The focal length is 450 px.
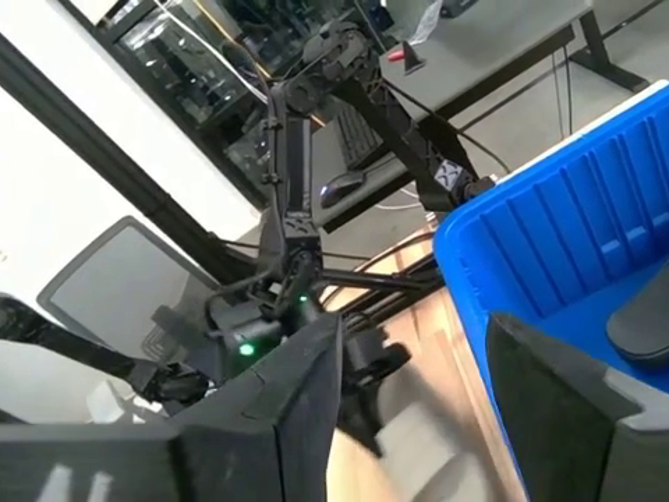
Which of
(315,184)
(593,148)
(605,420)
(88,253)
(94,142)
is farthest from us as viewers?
(88,253)

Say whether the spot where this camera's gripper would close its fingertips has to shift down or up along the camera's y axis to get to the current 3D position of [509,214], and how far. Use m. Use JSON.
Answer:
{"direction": "up", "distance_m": 0.059}

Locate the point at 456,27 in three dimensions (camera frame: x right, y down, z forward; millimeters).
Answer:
(331, -605, 1200)

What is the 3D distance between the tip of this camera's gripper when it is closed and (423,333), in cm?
60.3

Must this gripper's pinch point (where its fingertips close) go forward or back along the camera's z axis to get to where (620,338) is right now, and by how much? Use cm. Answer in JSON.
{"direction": "forward", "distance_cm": 31.7}

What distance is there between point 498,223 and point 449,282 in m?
0.109

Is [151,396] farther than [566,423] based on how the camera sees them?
Yes

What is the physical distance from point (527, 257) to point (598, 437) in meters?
0.487

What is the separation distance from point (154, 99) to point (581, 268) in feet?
12.226

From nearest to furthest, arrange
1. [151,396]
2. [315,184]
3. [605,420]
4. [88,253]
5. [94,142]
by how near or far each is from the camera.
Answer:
[605,420] → [94,142] → [151,396] → [315,184] → [88,253]

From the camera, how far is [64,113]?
1.891 ft

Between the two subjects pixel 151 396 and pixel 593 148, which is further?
pixel 151 396

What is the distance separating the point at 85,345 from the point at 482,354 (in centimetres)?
63.7

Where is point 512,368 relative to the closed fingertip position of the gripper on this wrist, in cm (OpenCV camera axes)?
(1.5, 0.5, -2.0)

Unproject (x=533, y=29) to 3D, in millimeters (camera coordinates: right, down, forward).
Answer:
(410, -456, 900)

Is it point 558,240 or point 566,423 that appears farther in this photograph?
point 558,240

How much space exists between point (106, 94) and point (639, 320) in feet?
12.524

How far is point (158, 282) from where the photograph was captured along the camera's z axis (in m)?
1.944

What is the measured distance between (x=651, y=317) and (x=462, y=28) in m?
0.995

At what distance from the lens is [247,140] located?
4.002m

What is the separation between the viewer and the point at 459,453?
1.699ft

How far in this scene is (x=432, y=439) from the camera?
1.811ft

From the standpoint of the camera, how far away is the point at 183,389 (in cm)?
84.0

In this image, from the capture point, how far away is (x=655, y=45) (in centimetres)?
228.0

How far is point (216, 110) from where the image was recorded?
3885 millimetres

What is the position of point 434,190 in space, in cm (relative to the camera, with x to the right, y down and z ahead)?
(14.1, -8.5, 62.9)

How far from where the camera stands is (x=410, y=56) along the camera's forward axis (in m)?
1.113
